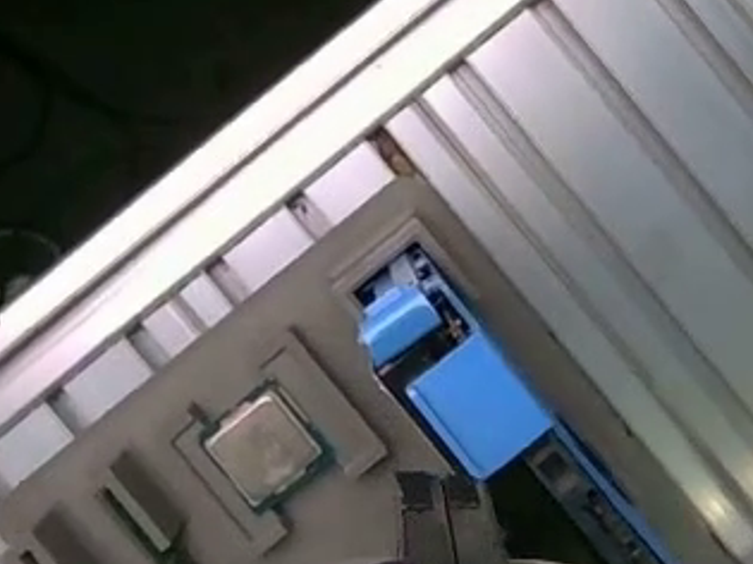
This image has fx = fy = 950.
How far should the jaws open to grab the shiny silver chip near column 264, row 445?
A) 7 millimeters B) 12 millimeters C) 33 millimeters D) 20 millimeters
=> C) 33 millimeters
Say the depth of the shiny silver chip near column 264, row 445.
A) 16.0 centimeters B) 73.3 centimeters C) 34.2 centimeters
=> C) 34.2 centimeters
